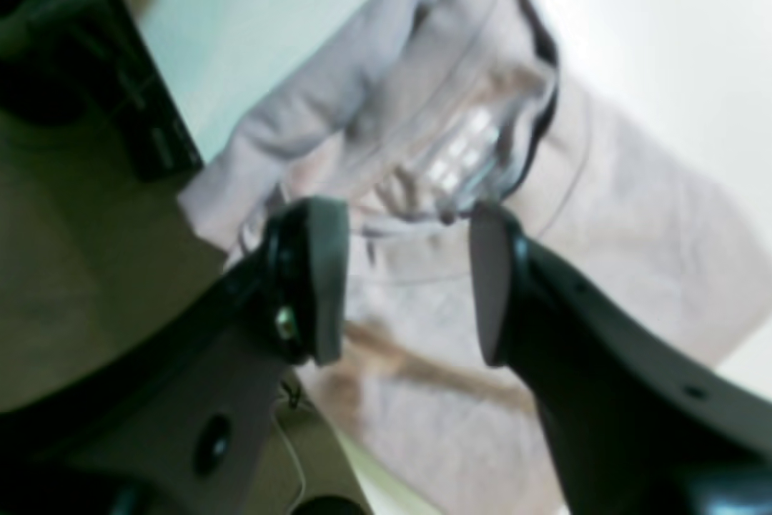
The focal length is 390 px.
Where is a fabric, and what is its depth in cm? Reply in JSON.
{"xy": [610, 202], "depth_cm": 19.5}
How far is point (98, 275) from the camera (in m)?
0.90
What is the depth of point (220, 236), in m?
0.18
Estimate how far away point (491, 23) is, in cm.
18.5
